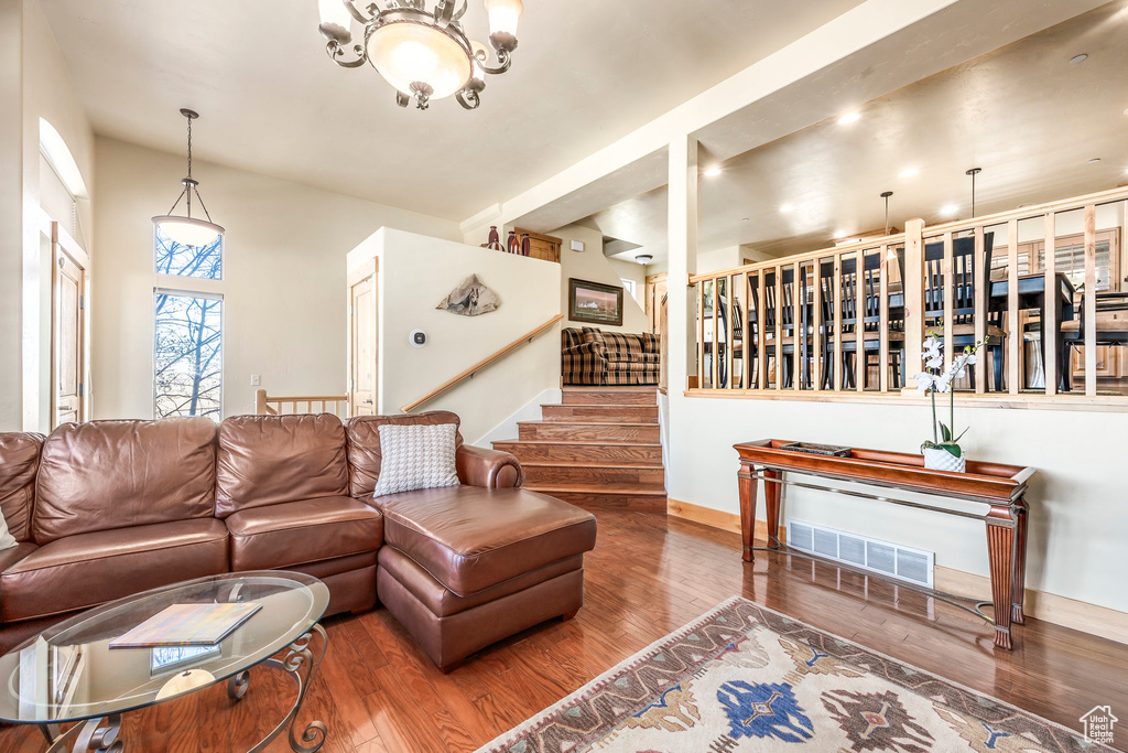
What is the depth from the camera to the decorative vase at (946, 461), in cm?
208.8
